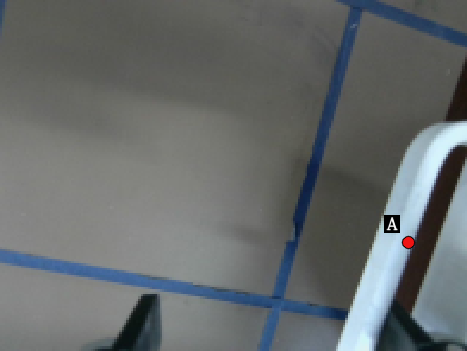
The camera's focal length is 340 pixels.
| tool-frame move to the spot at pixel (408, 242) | Right 6 centimetres; up 3 centimetres; back 2 centimetres |
